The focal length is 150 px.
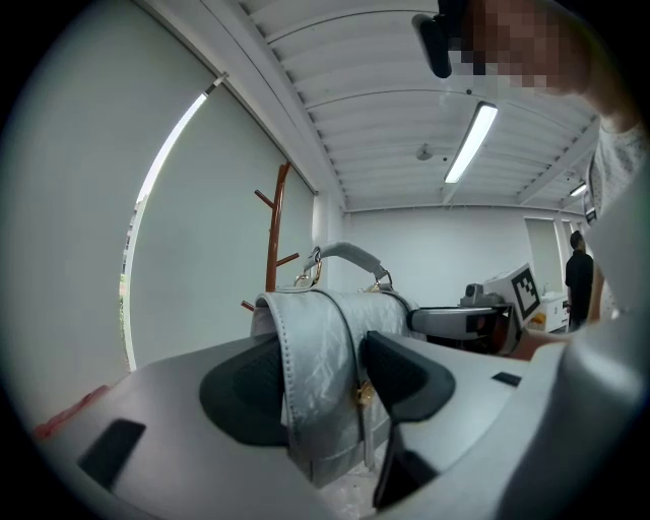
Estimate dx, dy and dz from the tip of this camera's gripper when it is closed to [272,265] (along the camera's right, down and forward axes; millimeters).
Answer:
(-188, -30, 386)

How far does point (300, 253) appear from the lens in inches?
68.82

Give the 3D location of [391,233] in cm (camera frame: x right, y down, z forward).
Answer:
(123.2, -48.7, 275.7)

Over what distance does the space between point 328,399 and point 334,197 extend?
2.697 meters

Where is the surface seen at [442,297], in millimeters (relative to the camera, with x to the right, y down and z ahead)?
(2020, 671, 2267)

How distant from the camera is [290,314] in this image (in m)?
0.086

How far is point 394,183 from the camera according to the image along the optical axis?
235.8cm

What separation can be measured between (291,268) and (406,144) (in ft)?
6.821

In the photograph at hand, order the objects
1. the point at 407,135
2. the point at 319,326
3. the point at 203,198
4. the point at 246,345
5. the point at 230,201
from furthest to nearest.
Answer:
the point at 407,135
the point at 230,201
the point at 203,198
the point at 319,326
the point at 246,345

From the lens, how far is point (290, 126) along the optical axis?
1178mm

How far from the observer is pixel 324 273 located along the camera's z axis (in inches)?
76.84

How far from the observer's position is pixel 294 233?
1623 mm

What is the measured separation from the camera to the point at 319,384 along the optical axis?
2.83 inches

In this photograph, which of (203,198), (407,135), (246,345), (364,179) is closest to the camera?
(246,345)

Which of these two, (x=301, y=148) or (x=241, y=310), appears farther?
(x=301, y=148)

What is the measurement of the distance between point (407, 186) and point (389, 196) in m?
0.438

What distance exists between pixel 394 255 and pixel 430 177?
4.883 feet

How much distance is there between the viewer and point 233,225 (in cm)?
87.0

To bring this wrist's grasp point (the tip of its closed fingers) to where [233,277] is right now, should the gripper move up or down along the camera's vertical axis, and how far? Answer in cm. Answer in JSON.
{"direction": "down", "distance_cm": 6.5}

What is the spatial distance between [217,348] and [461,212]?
367.8 centimetres

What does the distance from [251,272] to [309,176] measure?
1.451m

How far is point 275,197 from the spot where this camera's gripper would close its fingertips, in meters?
0.557

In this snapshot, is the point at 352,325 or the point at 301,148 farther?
the point at 301,148

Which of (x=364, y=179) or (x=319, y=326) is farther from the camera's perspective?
(x=364, y=179)

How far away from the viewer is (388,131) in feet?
4.621

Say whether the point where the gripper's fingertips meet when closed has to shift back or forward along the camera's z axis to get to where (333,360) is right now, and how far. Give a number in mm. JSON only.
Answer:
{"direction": "back", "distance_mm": 30}

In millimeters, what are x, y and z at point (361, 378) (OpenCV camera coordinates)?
(23, 78, 84)
